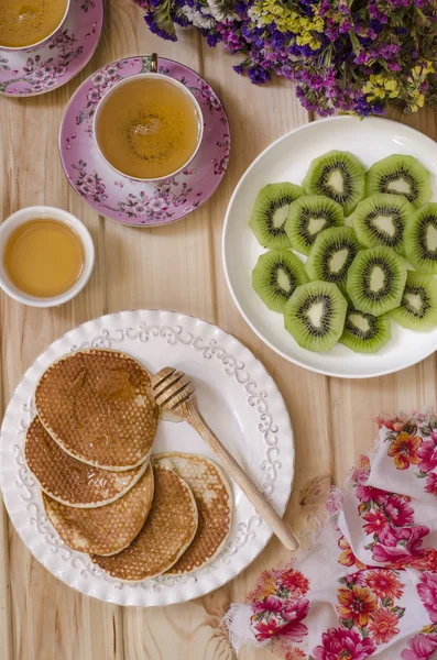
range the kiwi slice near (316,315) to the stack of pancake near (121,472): 190 millimeters
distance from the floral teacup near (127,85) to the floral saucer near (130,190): 81 millimeters
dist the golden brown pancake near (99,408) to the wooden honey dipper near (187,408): 69 millimeters
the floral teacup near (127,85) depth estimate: 803 millimeters
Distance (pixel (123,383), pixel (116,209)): 134 millimeters
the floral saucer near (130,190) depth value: 837 millimeters
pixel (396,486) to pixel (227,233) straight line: 233 millimeters
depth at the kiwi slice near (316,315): 821 millimeters
